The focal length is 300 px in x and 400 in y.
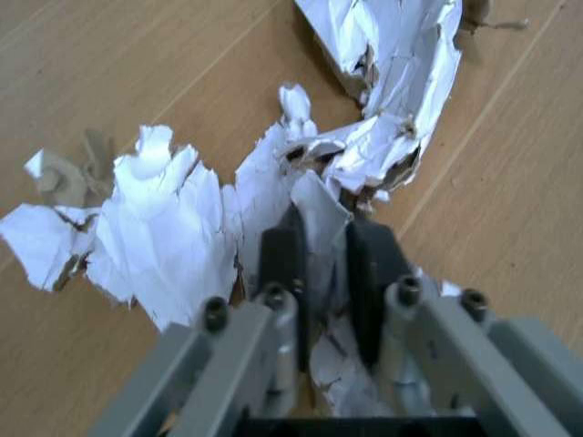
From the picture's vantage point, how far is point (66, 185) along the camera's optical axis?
0.482 feet

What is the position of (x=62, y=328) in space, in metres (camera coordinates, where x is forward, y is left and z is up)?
(0.164, 0.130, -0.046)

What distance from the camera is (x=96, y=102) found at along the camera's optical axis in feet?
0.710

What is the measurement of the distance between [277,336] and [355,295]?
36 millimetres

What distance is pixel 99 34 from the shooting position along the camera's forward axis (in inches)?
9.47

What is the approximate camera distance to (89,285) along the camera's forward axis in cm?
17.1

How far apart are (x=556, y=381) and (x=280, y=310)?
0.210 feet

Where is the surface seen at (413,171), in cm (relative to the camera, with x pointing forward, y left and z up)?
(14.0, -5.9, 1.8)

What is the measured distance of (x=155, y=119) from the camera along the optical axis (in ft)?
0.676

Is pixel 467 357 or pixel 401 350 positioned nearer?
pixel 467 357

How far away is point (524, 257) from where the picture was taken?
0.507 feet

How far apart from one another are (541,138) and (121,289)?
24.2cm

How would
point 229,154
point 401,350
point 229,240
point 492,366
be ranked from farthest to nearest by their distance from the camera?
point 229,154, point 229,240, point 401,350, point 492,366

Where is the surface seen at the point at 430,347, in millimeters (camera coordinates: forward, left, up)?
(75, -36, -24)

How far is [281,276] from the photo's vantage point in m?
0.094

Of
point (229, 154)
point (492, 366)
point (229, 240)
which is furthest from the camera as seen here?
point (229, 154)

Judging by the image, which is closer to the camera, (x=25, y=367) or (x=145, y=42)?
(x=25, y=367)

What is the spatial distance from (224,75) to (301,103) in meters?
0.086

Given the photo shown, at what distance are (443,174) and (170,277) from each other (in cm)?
15.6

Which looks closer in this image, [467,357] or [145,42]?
[467,357]

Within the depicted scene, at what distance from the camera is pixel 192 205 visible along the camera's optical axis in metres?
0.135

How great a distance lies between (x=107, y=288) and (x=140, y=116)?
111 mm

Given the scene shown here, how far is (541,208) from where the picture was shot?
0.533ft
